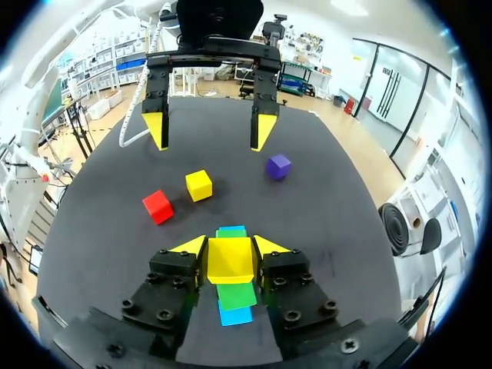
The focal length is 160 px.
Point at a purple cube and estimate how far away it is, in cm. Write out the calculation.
Position in the image: (278, 164)
Edges: (278, 154), (278, 181)
Size in pixels = 181 - 154 = 27 px
Real size ≈ 4.7 cm
Distance from the camera = focal length * real size / size in pixels = 160 * 4.7 / 27 = 27.9 cm
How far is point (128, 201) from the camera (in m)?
0.22
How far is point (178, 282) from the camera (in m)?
0.06
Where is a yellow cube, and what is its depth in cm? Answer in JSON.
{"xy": [229, 260], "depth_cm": 9.8}
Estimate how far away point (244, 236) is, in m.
0.15
